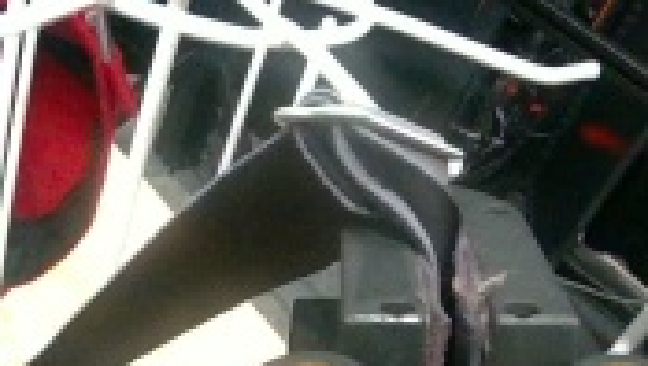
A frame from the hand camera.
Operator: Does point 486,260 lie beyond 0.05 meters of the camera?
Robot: yes
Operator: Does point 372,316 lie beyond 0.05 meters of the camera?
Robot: yes
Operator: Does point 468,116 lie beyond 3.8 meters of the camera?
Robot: no
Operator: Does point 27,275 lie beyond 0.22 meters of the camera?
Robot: yes
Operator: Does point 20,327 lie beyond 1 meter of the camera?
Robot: no
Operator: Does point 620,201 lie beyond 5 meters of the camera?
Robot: no
